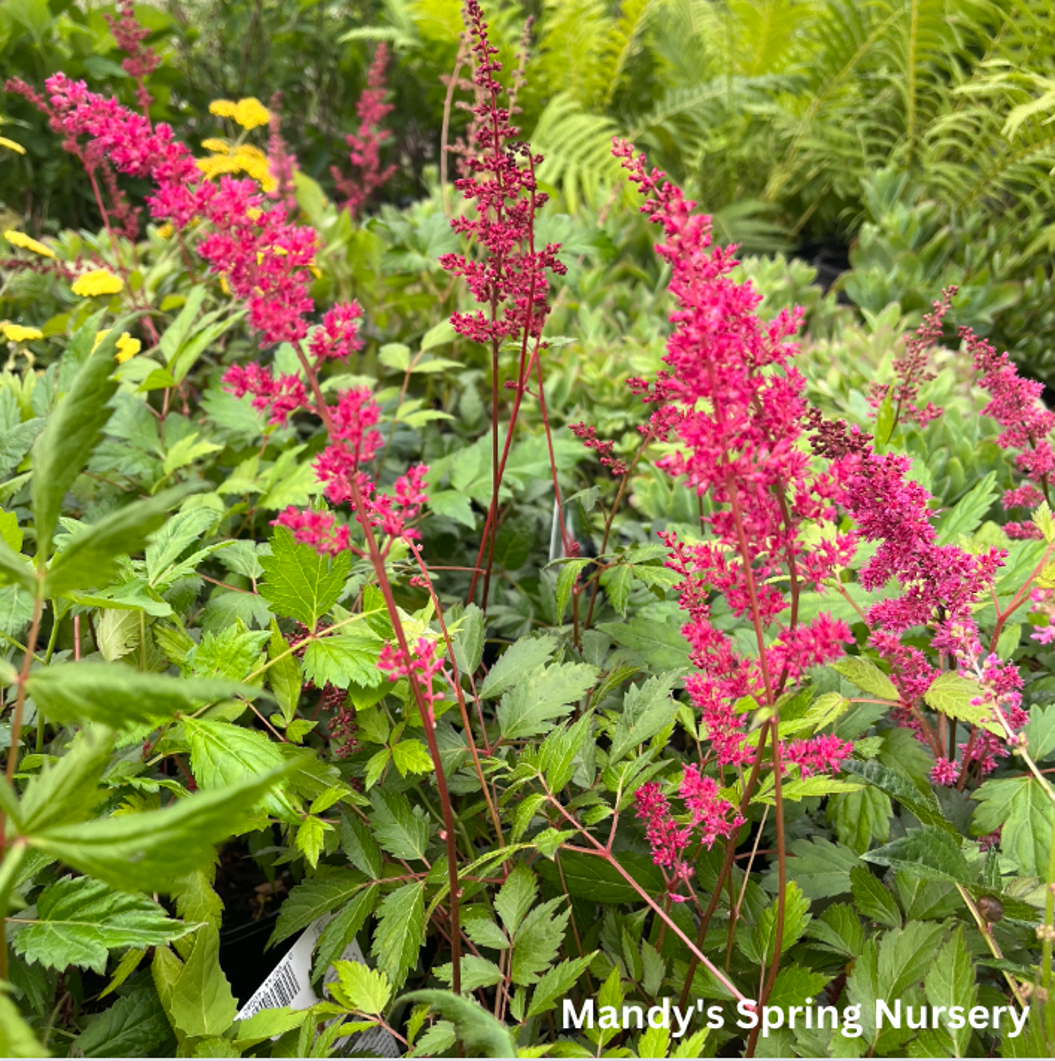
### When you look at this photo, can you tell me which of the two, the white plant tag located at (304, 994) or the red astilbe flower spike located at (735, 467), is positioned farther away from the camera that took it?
I'd go with the white plant tag.

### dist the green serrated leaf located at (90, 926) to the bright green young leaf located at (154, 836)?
Close to 4.8in.

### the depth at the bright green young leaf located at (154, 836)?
Looks like 14.5in.

